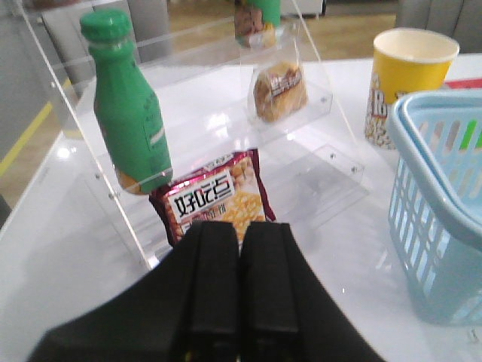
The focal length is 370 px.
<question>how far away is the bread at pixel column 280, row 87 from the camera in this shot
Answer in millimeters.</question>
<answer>493 millimeters</answer>
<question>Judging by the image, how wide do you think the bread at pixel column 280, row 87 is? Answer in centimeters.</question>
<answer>7.5 centimeters</answer>
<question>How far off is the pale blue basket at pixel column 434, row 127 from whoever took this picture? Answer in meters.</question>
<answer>0.443 meters</answer>
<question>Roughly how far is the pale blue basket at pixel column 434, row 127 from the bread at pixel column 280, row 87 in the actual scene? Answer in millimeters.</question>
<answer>194 millimeters</answer>
